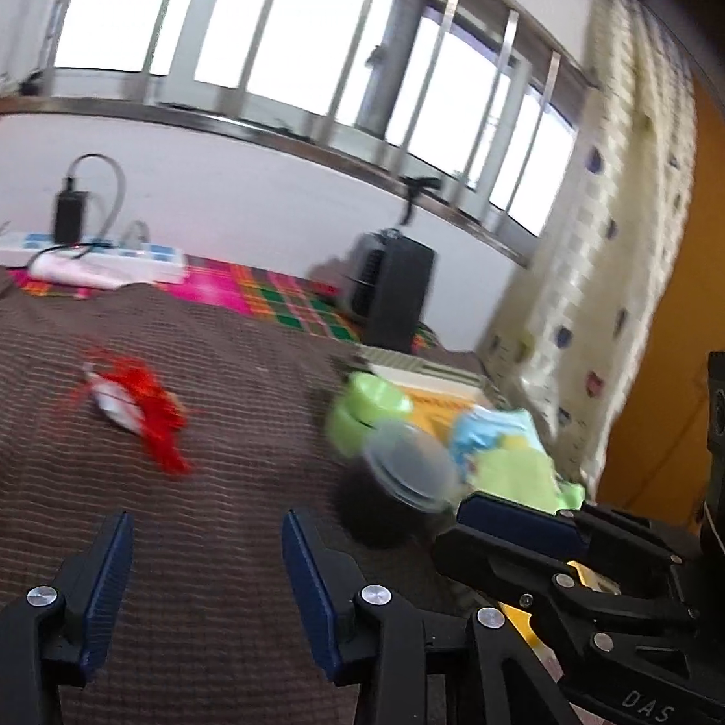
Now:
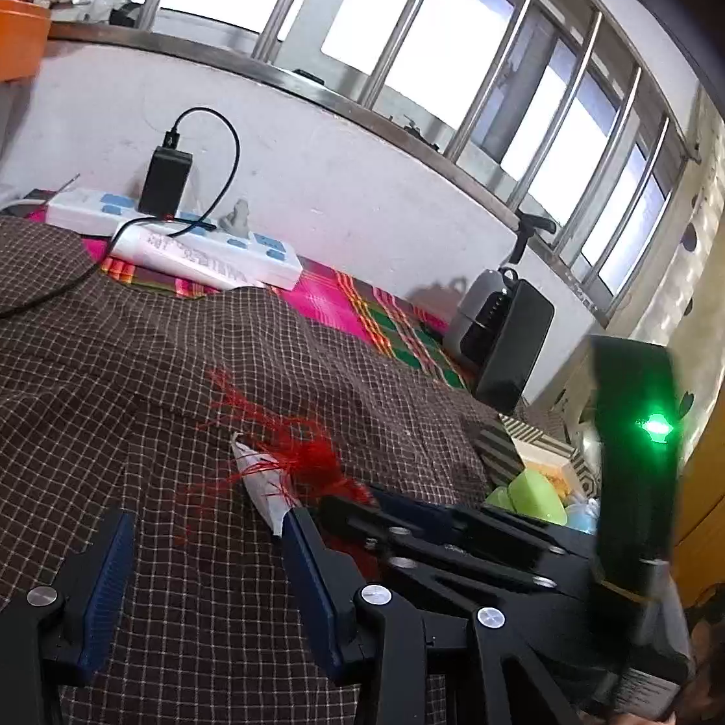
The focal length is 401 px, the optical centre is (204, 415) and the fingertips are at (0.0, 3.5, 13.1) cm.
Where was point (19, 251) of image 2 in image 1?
out of view
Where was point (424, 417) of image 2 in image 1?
[280, 357]
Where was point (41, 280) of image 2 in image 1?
out of view
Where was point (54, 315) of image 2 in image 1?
out of view
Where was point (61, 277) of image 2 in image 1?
out of view
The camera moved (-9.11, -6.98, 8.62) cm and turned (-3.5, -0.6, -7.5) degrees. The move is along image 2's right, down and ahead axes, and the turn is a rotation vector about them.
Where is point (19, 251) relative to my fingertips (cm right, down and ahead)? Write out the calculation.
Same point in image 1: out of view, so can't triangulate
Depth ~ 24.9 cm
Right of the camera ~ -13.3 cm
Down from the camera ~ -11.8 cm
Offset = (right, down, depth) - fingertips = (-13.3, -11.8, 24.9) - (0.0, 3.5, 13.1) = (-13.3, -15.3, 11.8) cm
Between the fingers? no
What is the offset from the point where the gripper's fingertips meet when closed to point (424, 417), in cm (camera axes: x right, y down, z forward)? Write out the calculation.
Same point in image 1: (280, 357)
Lens distortion: too large to triangulate
Depth ~ 29.2 cm
Right of the camera ~ 17.9 cm
Down from the camera ~ 0.2 cm
Offset = (right, down, depth) - fingertips = (17.9, 0.2, 29.2) - (0.0, 3.5, 13.1) = (17.9, -3.3, 16.1) cm
Between the fingers? no
